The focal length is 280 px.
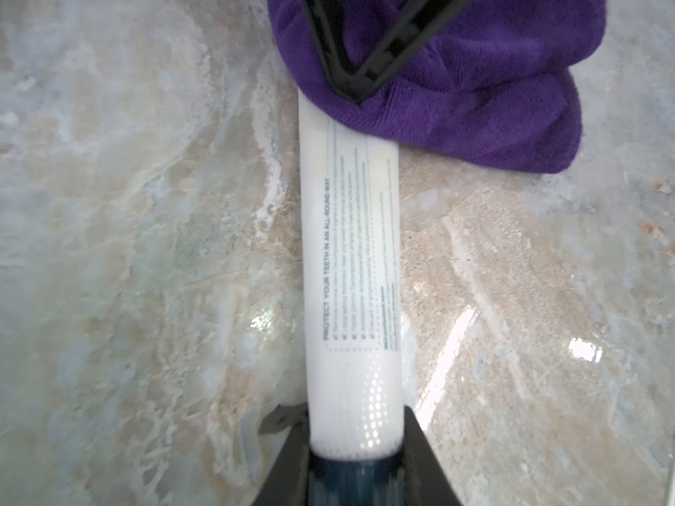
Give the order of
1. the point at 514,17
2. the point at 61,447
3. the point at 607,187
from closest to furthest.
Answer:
the point at 61,447 < the point at 514,17 < the point at 607,187

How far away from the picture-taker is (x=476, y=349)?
11.3cm

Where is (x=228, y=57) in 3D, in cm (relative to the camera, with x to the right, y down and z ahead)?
(-4.9, -8.3, 13.3)

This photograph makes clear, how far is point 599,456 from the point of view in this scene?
0.351 feet

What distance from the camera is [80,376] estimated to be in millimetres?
97

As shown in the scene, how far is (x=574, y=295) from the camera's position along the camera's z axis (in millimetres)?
124

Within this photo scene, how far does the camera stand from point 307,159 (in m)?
0.111

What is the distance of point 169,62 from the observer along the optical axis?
129mm

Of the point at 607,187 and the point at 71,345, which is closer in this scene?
the point at 71,345

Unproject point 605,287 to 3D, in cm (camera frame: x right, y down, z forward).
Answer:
(13.0, 1.6, 12.7)

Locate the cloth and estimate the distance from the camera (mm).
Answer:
[461,88], 120 mm

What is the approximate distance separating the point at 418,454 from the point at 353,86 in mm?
114

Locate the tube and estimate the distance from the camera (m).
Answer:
[352,263], 0.091 m

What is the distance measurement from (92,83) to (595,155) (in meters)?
0.245

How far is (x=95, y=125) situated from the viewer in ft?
0.390

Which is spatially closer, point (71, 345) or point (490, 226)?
point (71, 345)

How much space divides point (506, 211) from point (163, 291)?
0.149 m

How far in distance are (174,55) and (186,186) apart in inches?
2.36

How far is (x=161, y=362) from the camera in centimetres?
10.0
